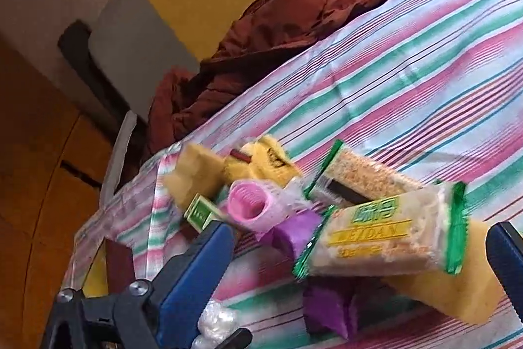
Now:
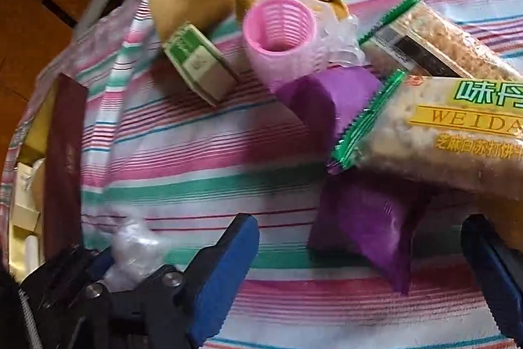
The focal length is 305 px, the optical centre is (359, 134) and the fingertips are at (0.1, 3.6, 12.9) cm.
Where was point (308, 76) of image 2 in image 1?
[276, 226]
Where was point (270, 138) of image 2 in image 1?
[270, 267]
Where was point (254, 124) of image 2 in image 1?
[258, 260]
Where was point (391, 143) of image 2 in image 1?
[321, 259]
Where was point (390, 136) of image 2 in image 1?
[320, 254]
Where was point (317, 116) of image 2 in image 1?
[288, 250]
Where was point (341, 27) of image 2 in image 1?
[287, 190]
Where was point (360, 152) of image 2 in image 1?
[309, 267]
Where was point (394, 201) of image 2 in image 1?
[335, 292]
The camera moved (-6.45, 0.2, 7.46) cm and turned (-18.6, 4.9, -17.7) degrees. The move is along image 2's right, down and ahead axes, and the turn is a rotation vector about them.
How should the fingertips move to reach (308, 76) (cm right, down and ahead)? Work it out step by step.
Same point in image 1: (276, 226)
Lens distortion: too large to triangulate
Depth: about 14.3 cm
Right of the camera = (x - centre x) * depth / focal length = (308 - 359) * 14.3 / 305 = -2.4 cm
Down from the camera = (y - centre y) * depth / focal length = (76 - 134) * 14.3 / 305 = -2.7 cm
From the fingertips = (right, down, depth) - fingertips = (-2.4, -2.7, 14.3) - (0.1, 3.6, 12.9) = (-2.5, -6.3, 1.4) cm
Between the fingers? no
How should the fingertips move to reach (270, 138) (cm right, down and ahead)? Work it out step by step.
Same point in image 1: (270, 267)
Lens distortion: too large to triangulate
Depth: about 18.0 cm
Right of the camera: about -5.4 cm
Down from the camera: about 0.2 cm
From the fingertips = (right, down, depth) - fingertips = (-5.4, 0.2, 18.0) - (0.1, 3.6, 12.9) = (-5.5, -3.4, 5.1) cm
Between the fingers? no
